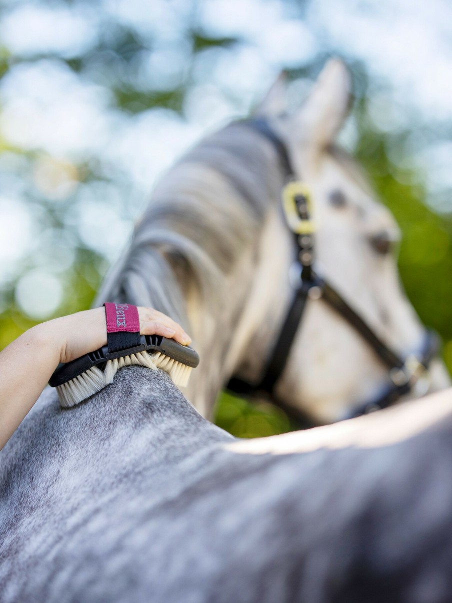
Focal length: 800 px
The point at 50,363 vs the point at 381,461: how much deeper into the scene is the first? In cm, please. Answer in JSON.
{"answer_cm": 20.6}

i need the depth for the black brush handle
In cm, please. Answer in JSON.
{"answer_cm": 80.7}

What's the depth to the point at 287,499? In cm, please. Answer in JSON.
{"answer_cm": 62.6}

The point at 4,391 from the black brush handle at 106,356, distance? In cm, please. Answer in JSON.
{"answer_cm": 10.6}

Report the point-to-point distance between the point at 50,363 and the point at 287,499. In cm, please. Answer in JSON.
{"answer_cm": 30.5}

Checking: how far is the point at 4,391 from my camera right now? In cm, please. Answer in JSON.
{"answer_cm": 79.2}

